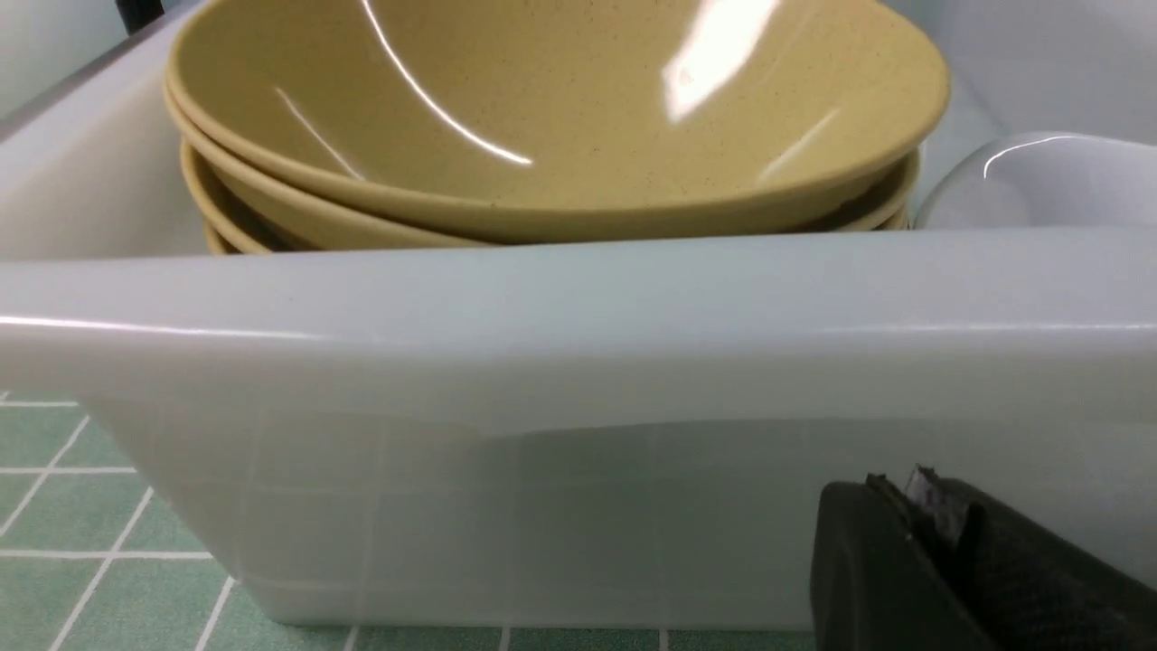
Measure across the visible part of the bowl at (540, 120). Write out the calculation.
Actual size ≈ 17.2 cm
Edge pixels: (192, 121), (936, 121)
Size in pixels = 936 - 192 = 744 px
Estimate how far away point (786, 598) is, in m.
0.218
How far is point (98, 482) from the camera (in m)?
0.318
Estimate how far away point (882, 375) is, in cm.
12.6
